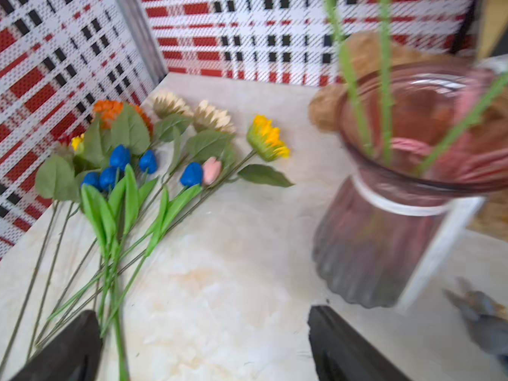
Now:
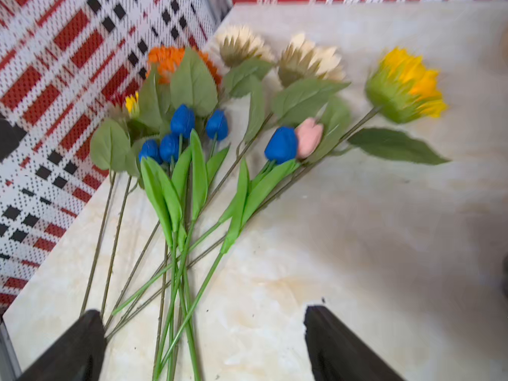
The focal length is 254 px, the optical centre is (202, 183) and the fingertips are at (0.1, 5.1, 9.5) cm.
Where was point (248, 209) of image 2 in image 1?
[166, 221]
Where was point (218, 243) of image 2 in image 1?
[144, 251]
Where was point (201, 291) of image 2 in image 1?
[126, 290]
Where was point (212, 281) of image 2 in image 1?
[136, 281]
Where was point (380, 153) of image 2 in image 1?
[254, 180]
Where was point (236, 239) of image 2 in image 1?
[156, 245]
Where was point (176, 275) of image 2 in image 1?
[107, 280]
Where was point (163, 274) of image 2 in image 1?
[97, 280]
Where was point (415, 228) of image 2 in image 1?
[274, 228]
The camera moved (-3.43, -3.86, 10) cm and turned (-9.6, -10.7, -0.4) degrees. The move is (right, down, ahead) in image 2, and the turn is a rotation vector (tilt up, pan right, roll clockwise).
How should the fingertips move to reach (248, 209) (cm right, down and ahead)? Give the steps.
Match in image 1: (166, 221)
Lens distortion: small
Corrected for the turn = (166, 221) rotated by (9.6, 10.7, 0.4) degrees = (214, 178)
Disparity in x = 214 - 248 = -34 px
Pixels from centre = 214 - 202 = 12 px
Depth = (focal length * move right - pixels from centre * move ahead) / disparity = (254 * (-3.43) - 12 * 10) / (-34) = (-871.22 - 120) / (-34) = -991.22 / (-34) = 29.2 cm
Right of the camera: about 5.3 cm
Down from the camera: about 2.7 cm
Offset = (right, down, depth) - fingertips = (5.3, 2.7, 29.2) - (0.1, 5.1, 9.5) = (5.2, -2.4, 19.7) cm
Between the fingers? no
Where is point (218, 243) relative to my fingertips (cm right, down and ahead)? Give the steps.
Match in image 1: (144, 251)
Lens distortion: small
Corrected for the turn = (144, 251) rotated by (9.6, 10.7, 0.4) degrees = (193, 206)
Disparity in y = 206 - 243 = -37 px
Pixels from centre = 206 - 183 = 23 px
Depth = (focal length * move down - pixels from centre * move ahead) / disparity = (254 * (-3.86) - 23 * 10) / (-37) = (-980.44 - 230) / (-37) = -1210.44 / (-37) = 32.7 cm
Right of the camera: about 2.1 cm
Down from the camera: about 7.2 cm
Offset = (right, down, depth) - fingertips = (2.1, 7.2, 32.7) - (0.1, 5.1, 9.5) = (2.0, 2.1, 23.2) cm
Between the fingers? no
